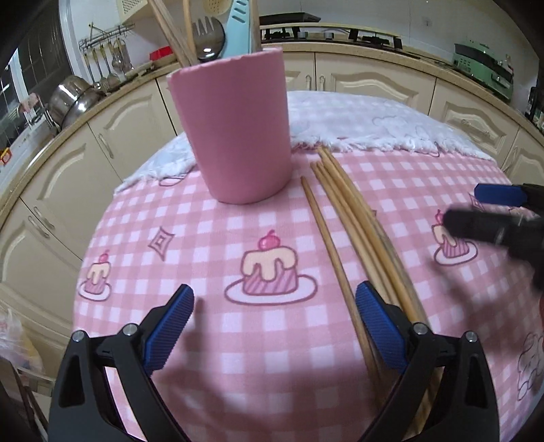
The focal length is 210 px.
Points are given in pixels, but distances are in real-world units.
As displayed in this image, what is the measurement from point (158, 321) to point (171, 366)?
0.05 m

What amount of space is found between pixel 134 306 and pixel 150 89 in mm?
1129

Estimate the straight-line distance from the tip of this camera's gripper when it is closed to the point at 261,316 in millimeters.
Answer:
25

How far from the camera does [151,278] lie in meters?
0.13

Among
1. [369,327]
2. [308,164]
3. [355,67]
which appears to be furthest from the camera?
[355,67]

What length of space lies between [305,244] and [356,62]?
2.204 ft

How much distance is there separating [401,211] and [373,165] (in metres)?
0.06

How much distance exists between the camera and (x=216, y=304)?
4.67 inches

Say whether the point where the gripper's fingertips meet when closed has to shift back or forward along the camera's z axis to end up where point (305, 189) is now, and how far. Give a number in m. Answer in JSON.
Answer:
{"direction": "forward", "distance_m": 0.037}

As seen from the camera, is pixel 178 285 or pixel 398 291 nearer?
pixel 398 291

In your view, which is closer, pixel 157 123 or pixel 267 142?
pixel 267 142

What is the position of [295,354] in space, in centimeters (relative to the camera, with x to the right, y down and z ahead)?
(1.2, 6.8, 9.7)

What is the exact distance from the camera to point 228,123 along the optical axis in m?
0.11

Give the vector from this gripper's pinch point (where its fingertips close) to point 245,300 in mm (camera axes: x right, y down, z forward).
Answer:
(-17, 9, -12)

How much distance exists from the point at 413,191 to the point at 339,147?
8.7cm

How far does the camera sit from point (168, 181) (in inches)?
7.86

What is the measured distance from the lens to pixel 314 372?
0.09 meters

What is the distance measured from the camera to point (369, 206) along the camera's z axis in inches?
5.83

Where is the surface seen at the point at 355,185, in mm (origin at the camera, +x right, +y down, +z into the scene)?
(69, -35, 166)

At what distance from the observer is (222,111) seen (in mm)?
105

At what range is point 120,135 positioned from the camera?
2.344ft

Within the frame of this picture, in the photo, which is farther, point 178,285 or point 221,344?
point 178,285

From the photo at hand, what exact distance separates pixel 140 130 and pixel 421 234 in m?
1.15

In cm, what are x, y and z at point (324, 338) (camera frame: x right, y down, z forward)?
(2.8, 6.0, 10.0)

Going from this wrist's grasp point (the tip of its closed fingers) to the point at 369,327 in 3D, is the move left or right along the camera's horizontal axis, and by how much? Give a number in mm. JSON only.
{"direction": "right", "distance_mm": 49}

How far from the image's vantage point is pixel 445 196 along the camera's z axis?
0.15 metres

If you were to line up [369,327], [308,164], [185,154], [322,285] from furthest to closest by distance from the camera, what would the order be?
1. [185,154]
2. [308,164]
3. [322,285]
4. [369,327]
